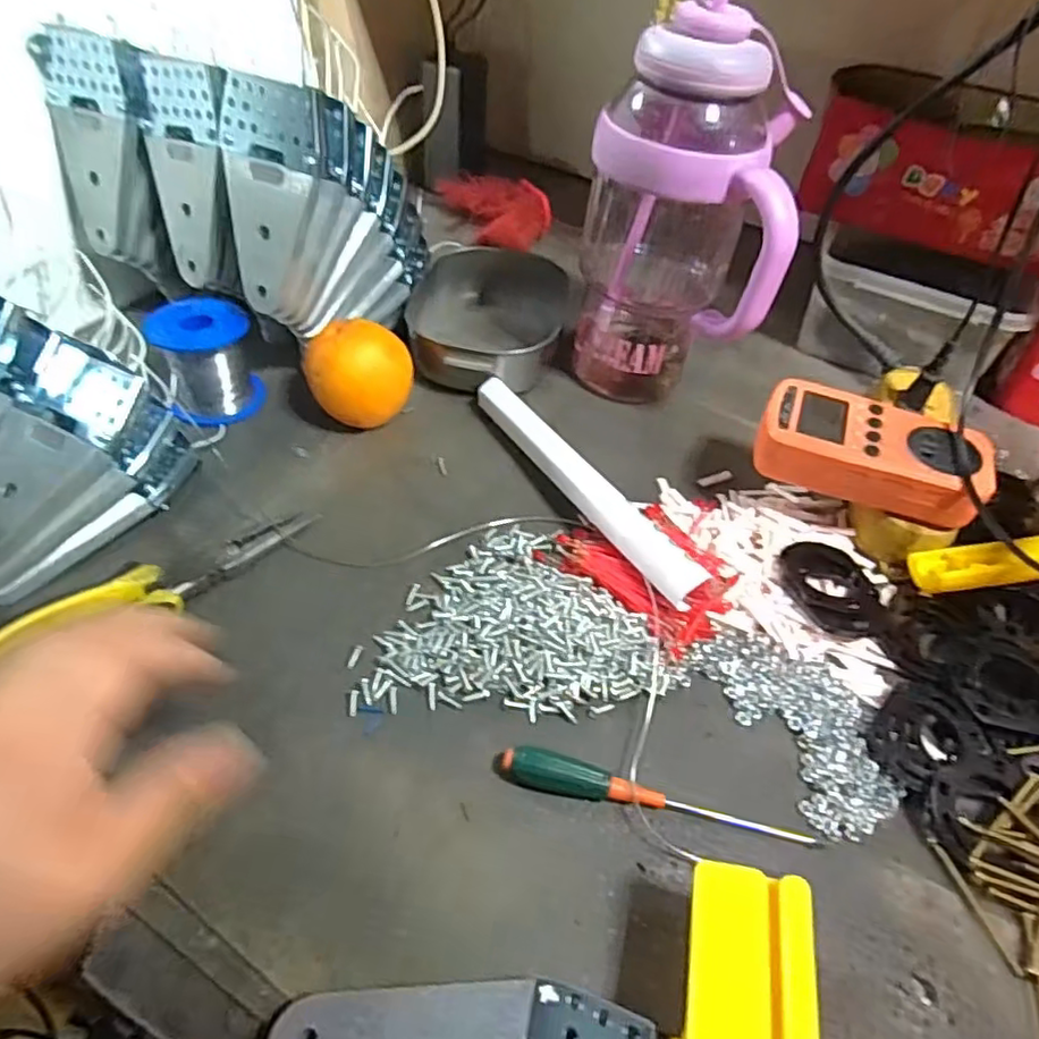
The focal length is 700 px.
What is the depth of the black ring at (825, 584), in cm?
40.6
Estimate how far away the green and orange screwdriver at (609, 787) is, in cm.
32.4
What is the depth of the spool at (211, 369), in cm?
48.8
